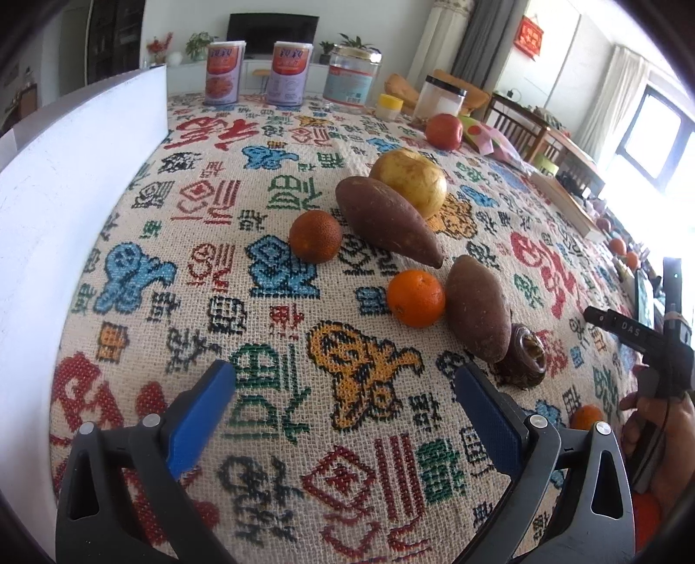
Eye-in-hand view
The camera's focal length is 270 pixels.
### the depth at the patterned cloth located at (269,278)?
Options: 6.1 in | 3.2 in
6.1 in

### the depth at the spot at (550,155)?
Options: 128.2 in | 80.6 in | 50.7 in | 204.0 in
80.6 in

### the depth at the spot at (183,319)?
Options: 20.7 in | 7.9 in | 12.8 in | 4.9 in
4.9 in

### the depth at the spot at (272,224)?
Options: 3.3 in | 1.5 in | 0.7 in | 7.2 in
7.2 in

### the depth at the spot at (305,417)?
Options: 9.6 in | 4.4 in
4.4 in

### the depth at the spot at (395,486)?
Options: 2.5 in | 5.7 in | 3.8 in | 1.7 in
3.8 in

